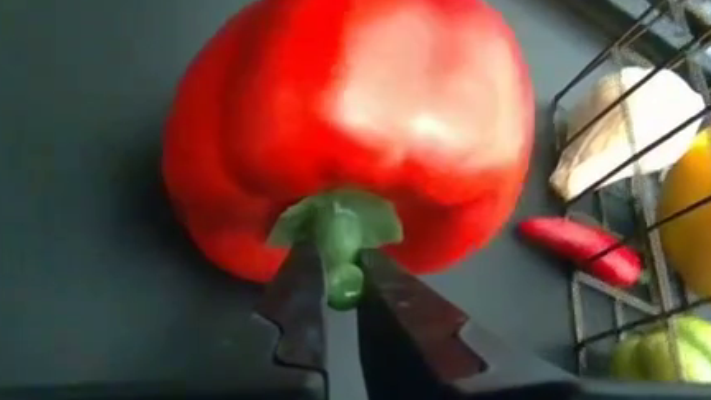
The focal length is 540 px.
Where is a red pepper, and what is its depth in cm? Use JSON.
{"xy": [351, 111], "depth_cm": 9.3}
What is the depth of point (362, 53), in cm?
9.7
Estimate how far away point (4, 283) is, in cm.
11.5
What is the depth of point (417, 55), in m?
0.102
